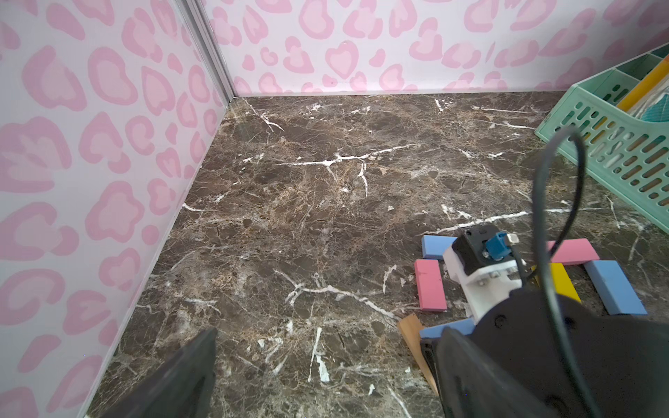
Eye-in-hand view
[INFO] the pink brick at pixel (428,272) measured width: 3.2 centimeters
